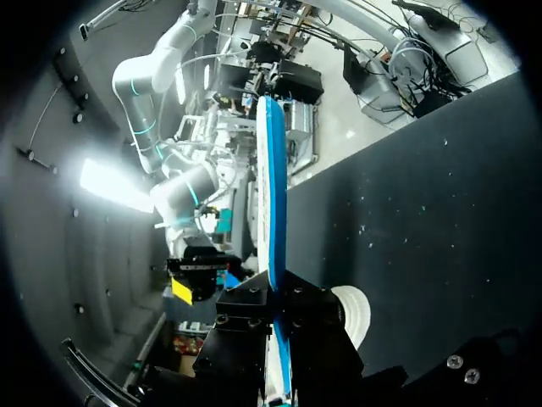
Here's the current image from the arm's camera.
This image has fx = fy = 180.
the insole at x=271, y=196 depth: 0.08 meters
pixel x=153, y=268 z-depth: 4.22 meters
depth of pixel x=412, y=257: 0.13 meters
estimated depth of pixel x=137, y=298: 3.14 meters
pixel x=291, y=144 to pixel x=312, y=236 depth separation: 1.91 meters
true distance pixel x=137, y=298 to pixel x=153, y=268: 1.20 meters
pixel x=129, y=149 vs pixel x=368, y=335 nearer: pixel x=368, y=335
